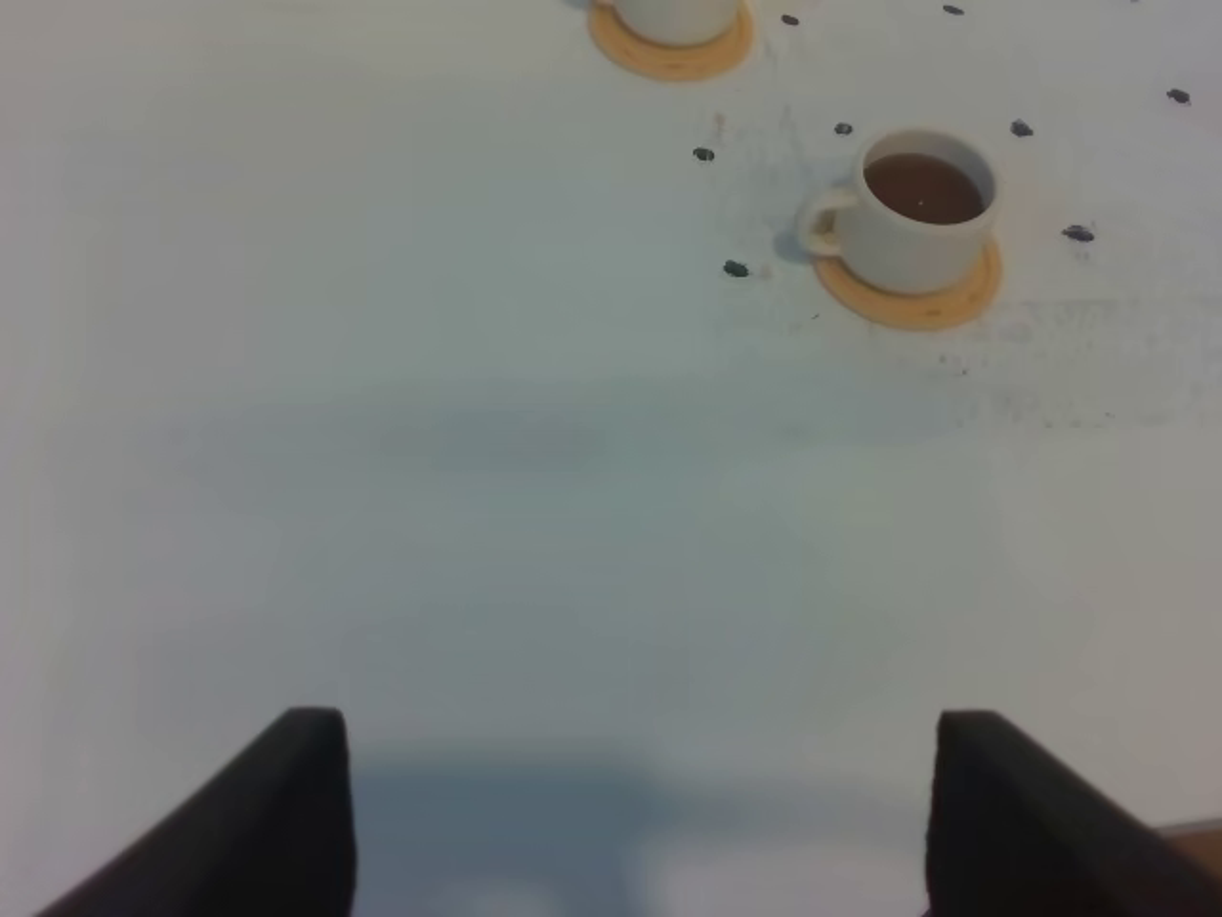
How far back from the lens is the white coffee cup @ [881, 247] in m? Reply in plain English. The scene depth at the white coffee cup @ [881, 247] is 0.408 m.
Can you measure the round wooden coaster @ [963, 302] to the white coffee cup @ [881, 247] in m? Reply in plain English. The round wooden coaster @ [963, 302] and the white coffee cup @ [881, 247] are 0.044 m apart.
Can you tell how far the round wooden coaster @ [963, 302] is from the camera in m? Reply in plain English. From the look of it, the round wooden coaster @ [963, 302] is 0.428 m from the camera.
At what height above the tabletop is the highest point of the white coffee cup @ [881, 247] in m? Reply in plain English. The top of the white coffee cup @ [881, 247] is 0.038 m above the tabletop.
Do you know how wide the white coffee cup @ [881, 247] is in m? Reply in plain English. For the white coffee cup @ [881, 247], the width is 0.052 m.
